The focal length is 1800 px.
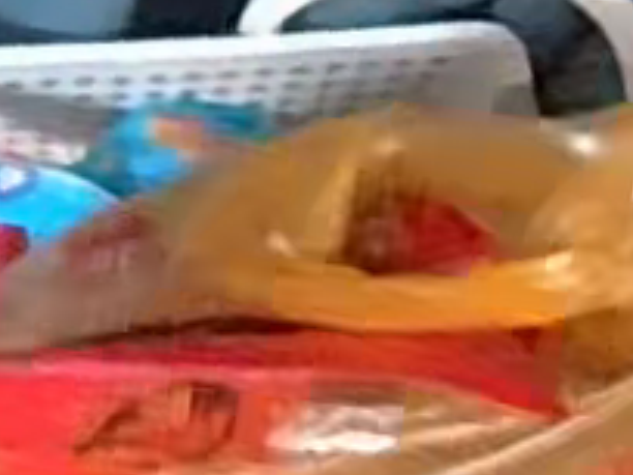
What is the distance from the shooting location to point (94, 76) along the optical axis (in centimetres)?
74.5

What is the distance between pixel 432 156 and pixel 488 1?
36.0cm

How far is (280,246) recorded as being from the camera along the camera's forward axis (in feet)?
1.48

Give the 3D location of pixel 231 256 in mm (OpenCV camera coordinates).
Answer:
(-22, 5, 463)

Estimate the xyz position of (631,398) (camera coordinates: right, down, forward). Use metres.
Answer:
(0.072, 0.038, 0.435)

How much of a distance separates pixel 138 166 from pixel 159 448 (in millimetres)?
256

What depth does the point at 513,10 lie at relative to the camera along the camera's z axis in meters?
0.79

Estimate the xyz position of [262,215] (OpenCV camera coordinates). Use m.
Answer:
(-0.014, -0.006, 0.461)

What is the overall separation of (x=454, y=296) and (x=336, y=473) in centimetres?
5.9

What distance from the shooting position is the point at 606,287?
15.91 inches

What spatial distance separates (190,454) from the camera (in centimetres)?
46.0

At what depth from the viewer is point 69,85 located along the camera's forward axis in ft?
2.44

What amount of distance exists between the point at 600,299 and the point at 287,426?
0.291 ft

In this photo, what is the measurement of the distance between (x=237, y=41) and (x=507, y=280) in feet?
1.13

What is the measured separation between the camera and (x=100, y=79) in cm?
74.6

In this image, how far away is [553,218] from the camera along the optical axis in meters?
0.42

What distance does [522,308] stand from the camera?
16.34 inches
